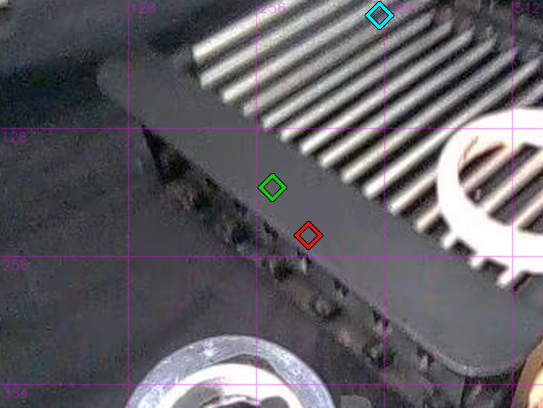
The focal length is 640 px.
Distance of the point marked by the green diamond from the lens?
0.219 m
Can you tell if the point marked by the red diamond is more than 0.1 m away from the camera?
yes
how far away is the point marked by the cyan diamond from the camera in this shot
0.395 m
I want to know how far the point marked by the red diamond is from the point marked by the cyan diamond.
0.238 m
